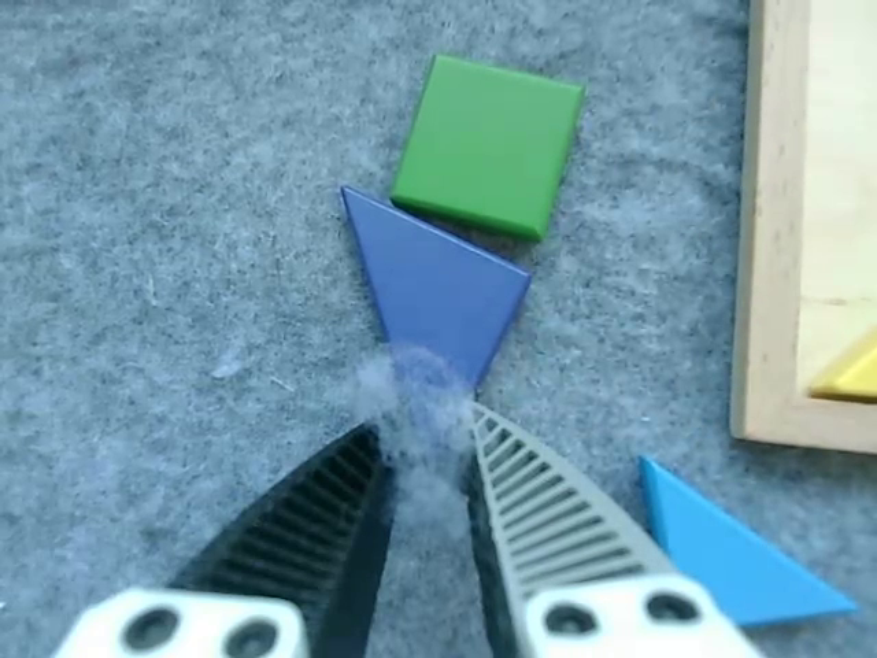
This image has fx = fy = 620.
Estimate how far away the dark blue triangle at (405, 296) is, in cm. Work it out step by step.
Actual size ≈ 2.5 cm
Opposite edges: (386, 336), (439, 230)
Size in pixels = √((439 - 386)² + (336 - 230)²) = 119 px
Depth = focal length × actual size / size in pixels = 620 × 2.5 / 119 = 13.0 cm
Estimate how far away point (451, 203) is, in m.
0.132
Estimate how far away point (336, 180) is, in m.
0.145
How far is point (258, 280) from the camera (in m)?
0.143
